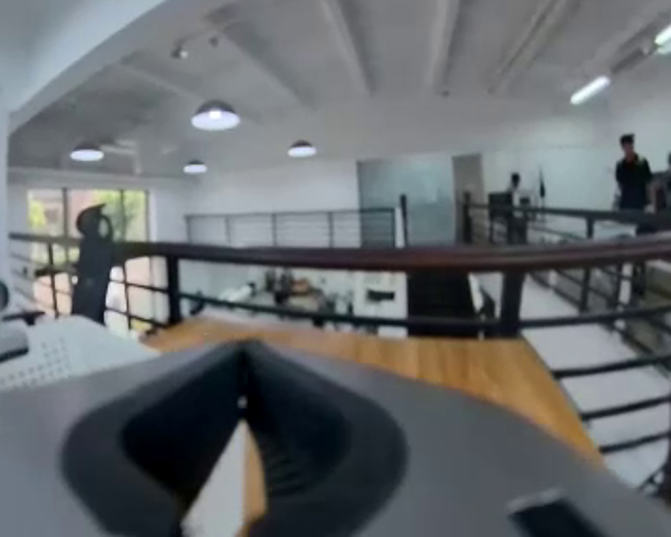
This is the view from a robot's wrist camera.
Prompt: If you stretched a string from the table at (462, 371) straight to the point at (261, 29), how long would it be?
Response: Approx. 4.45 meters.

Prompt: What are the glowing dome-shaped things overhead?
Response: Hanging lamps

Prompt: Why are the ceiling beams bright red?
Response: They aren't red; they're white.

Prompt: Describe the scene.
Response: The view looks out from an upper level of a bright, white-walled interior, past a dark railing to a cluttered area below. Dome-shaped lamps hang from the ceiling, and people stand on the right. Part of a dark gripper fills the foreground, with a wooden surface behind it.

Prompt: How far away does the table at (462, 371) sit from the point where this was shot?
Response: Approx. 0.68 meters.

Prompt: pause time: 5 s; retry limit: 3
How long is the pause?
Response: 5 s

